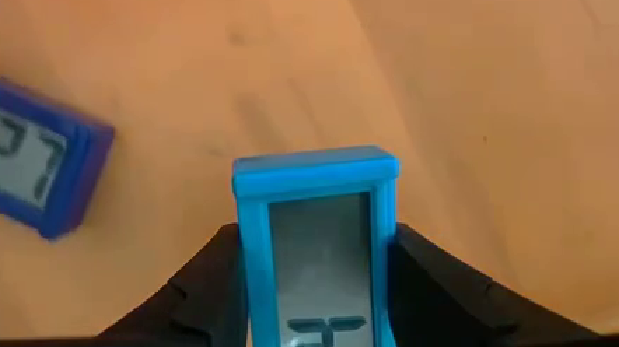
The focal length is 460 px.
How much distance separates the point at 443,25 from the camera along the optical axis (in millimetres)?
132

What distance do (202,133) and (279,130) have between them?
0.023 metres

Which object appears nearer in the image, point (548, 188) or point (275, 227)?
point (275, 227)

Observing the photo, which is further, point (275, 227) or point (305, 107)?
point (305, 107)

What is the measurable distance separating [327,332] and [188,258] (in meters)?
0.055

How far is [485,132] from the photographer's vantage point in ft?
0.445

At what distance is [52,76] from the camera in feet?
0.428

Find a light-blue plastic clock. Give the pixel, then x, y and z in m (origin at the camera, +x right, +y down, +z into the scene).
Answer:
(315,279), at (0.001, 0.023, 0.101)

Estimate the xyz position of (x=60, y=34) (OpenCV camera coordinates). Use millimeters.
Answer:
(-74, -42, 129)

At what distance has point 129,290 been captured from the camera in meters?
0.140

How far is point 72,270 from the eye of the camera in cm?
13.8

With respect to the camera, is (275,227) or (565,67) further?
(565,67)

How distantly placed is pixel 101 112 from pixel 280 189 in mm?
73

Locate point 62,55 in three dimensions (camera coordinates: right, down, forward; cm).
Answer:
(-7.4, -3.6, 13.0)

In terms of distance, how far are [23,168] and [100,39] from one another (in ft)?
0.142

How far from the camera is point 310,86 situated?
0.133m

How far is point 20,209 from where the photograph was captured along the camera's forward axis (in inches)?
4.79

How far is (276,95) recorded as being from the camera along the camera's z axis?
0.133 metres
